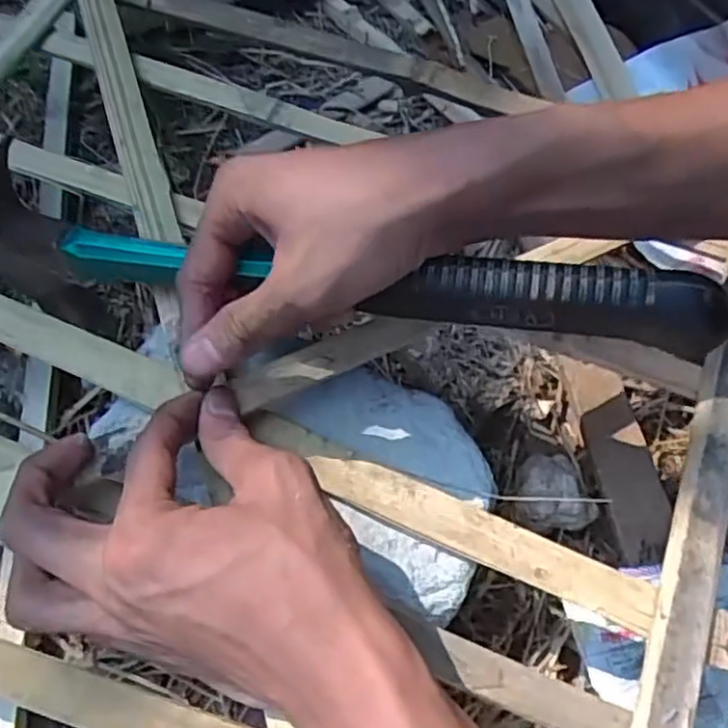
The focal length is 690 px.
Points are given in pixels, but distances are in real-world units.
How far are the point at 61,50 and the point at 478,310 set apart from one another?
32.2cm

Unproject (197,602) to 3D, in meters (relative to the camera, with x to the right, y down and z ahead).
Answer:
(-0.055, 0.078, 0.227)

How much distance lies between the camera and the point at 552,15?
0.570m

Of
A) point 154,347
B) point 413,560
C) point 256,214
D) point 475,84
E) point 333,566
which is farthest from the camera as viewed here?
point 475,84

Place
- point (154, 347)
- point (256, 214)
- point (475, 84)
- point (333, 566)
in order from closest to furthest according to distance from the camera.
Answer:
point (333, 566) < point (256, 214) < point (154, 347) < point (475, 84)

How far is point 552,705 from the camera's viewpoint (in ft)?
0.948

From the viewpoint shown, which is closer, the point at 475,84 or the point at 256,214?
the point at 256,214

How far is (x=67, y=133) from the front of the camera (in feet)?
1.536

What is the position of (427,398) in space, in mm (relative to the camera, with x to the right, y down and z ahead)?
(32, 18, 354)

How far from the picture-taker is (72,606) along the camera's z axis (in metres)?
0.252

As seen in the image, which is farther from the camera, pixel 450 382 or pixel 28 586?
pixel 450 382

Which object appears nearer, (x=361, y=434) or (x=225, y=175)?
(x=225, y=175)

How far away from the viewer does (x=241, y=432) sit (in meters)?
0.284

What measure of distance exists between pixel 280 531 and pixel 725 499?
21.3 centimetres

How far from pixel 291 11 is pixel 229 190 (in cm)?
37.8

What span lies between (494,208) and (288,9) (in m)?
0.408

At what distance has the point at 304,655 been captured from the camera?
22.3 centimetres

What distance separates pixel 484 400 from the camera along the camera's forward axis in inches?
17.69

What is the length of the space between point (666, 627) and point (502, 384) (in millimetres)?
188

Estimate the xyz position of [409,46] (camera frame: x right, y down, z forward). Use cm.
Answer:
(3.9, -27.3, 59.1)

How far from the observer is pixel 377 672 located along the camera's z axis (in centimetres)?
21.6

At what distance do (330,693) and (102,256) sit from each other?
0.700 ft

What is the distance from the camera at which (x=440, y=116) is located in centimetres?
54.4
